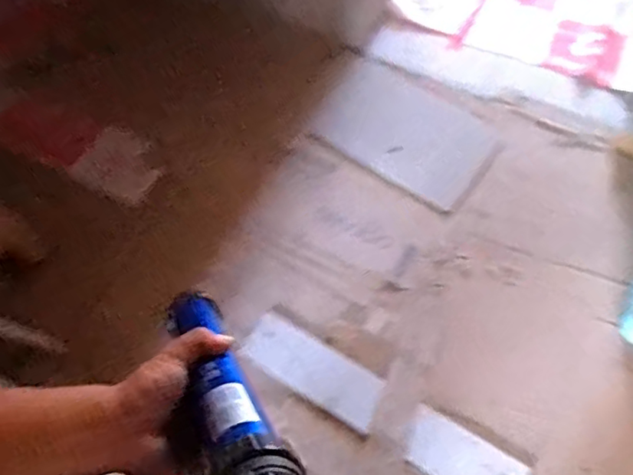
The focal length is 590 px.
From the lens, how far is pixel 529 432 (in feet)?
5.154

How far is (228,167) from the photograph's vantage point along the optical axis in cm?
184.2

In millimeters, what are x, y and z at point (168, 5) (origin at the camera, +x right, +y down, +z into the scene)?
(-343, -538, 1372)

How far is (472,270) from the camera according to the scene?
70.75 inches

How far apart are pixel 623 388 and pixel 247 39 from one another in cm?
139.4

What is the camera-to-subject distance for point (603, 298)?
67.63 inches

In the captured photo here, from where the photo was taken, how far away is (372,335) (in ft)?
5.505

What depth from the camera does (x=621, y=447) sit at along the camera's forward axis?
1543mm

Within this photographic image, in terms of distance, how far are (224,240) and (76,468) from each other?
4.362 feet

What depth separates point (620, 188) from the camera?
1.960 metres

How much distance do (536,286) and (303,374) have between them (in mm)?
739

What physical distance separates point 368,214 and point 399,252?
0.163 m

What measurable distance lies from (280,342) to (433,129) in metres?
0.942

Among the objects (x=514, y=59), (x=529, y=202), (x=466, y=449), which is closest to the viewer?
(x=466, y=449)

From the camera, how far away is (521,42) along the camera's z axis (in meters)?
2.308

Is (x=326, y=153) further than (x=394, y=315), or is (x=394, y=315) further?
(x=326, y=153)

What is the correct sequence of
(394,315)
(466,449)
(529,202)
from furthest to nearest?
(529,202) → (394,315) → (466,449)

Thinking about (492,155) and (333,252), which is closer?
(333,252)

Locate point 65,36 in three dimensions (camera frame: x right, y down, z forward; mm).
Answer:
(-553, -444, 1303)

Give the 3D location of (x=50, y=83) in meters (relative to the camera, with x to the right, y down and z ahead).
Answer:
(-0.655, -0.381, 1.458)

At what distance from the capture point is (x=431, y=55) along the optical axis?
226.6 cm

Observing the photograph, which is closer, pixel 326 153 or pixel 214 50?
pixel 214 50

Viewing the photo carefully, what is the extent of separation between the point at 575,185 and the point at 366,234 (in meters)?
0.727
